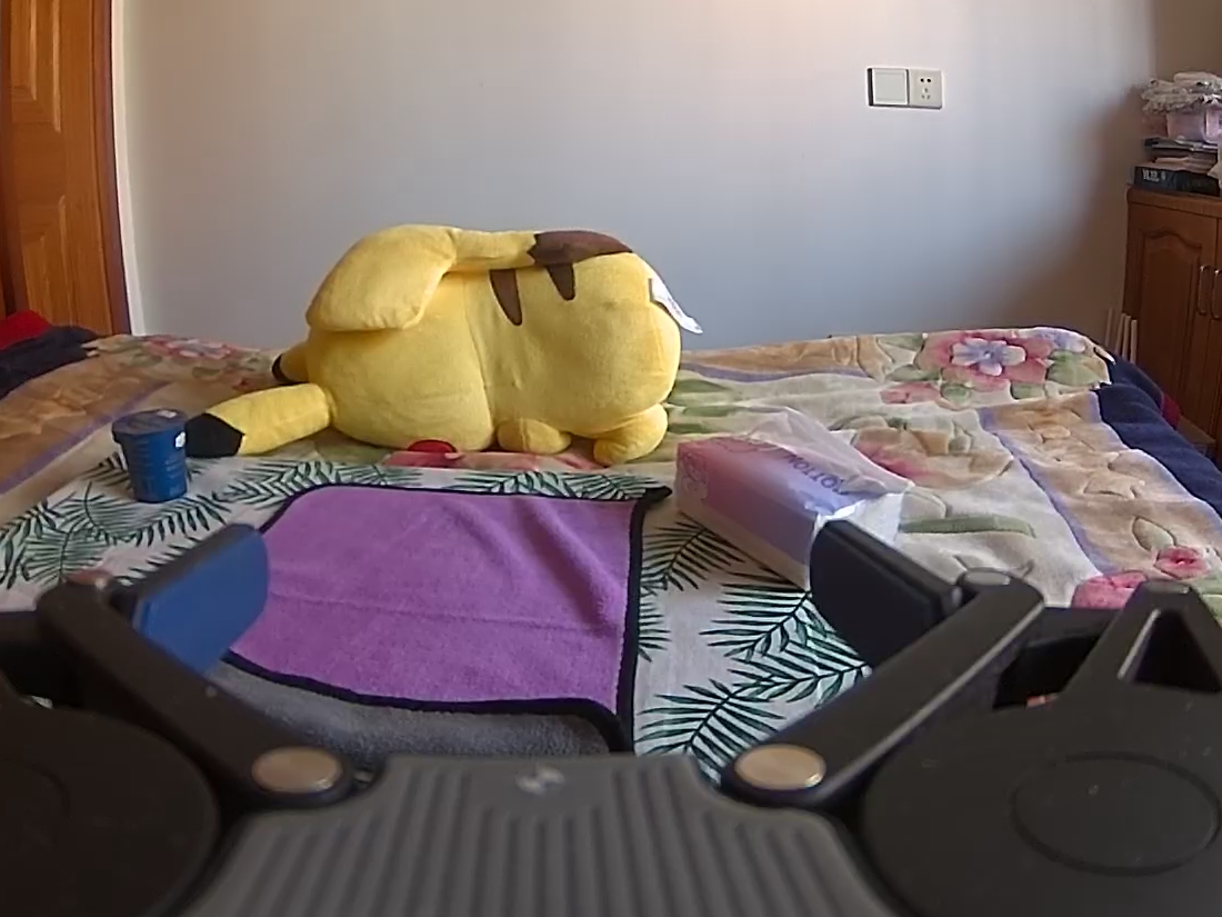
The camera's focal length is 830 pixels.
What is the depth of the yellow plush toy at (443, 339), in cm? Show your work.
Actual size ≈ 21.7 cm
Edge pixels: (442, 439), (446, 227)
Apparent size = √((446 - 442)² + (439 - 227)²) = 212 px
Distance = focal length · actual size / apparent size = 830 · 21.7 / 212 = 85.0 cm
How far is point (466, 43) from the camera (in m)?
1.777
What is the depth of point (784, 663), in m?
0.422
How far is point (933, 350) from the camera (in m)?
1.000
